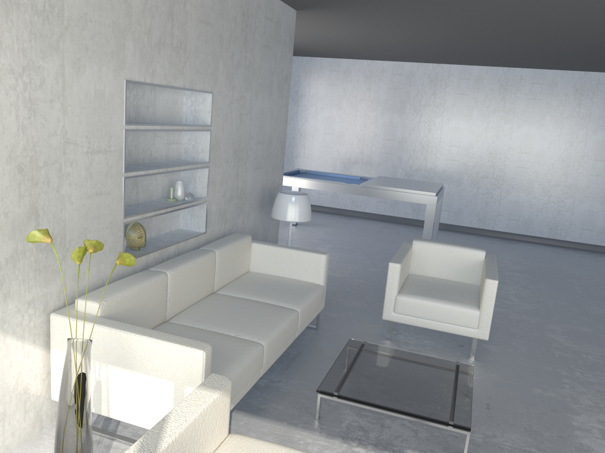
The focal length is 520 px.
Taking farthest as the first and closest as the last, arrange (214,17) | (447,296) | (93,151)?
(447,296), (214,17), (93,151)

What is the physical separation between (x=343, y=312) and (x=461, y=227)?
14.4ft

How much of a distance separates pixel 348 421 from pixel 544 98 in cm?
633

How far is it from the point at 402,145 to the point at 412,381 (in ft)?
19.0

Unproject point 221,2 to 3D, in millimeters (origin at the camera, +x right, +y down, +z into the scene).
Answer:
(-538, -1500, 3496)

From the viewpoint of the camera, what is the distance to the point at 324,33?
19.4ft

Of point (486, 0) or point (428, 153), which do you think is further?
point (428, 153)

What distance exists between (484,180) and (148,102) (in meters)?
5.94

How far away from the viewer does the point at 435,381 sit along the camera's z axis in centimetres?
291

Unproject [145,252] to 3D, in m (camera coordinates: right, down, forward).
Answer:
(-0.94, 0.15, 3.14)

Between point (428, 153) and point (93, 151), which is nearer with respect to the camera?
point (93, 151)

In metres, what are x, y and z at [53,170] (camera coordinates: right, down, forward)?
(-1.11, -0.25, 2.33)

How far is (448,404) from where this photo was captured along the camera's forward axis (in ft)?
8.80

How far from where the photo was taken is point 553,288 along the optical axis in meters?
5.58

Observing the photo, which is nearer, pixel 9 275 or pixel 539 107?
pixel 9 275

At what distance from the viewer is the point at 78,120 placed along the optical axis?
2427mm

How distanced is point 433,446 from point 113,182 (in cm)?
212

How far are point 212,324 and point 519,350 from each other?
2.35 meters

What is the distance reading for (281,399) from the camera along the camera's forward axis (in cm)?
295

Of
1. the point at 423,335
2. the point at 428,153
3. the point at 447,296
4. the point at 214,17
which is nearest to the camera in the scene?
the point at 214,17

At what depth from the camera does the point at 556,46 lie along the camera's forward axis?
5.48m

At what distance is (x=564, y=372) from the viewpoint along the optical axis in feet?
11.8

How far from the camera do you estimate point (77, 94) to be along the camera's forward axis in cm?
239
